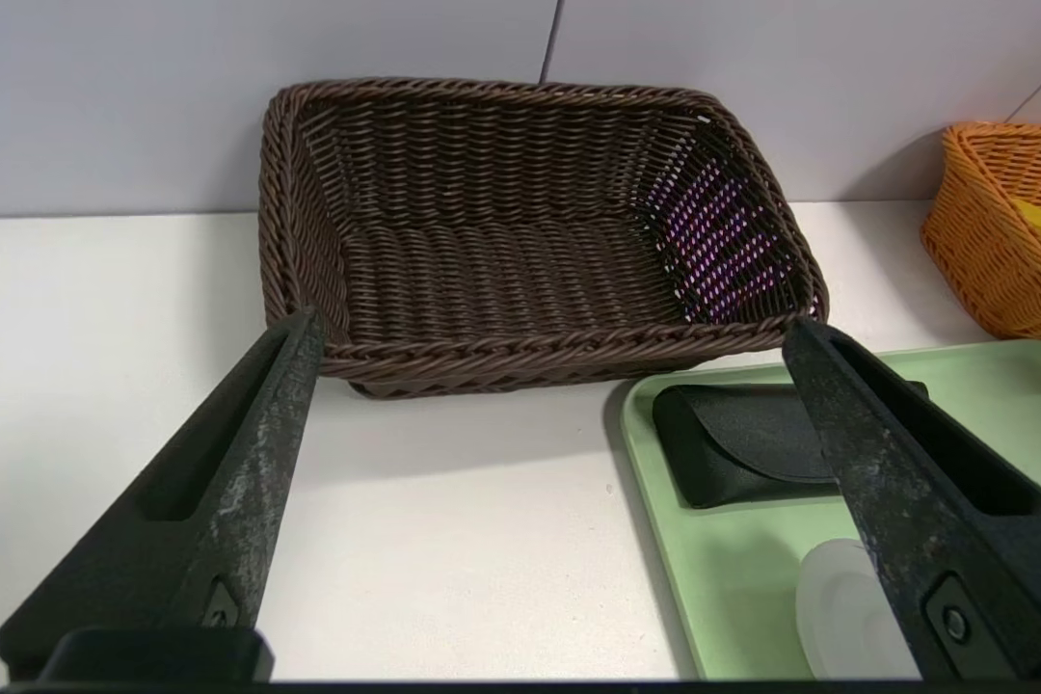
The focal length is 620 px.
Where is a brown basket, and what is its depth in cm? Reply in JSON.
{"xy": [522, 356], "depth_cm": 29.0}
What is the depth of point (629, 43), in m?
0.384
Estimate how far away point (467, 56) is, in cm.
37.2
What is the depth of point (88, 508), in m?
0.318
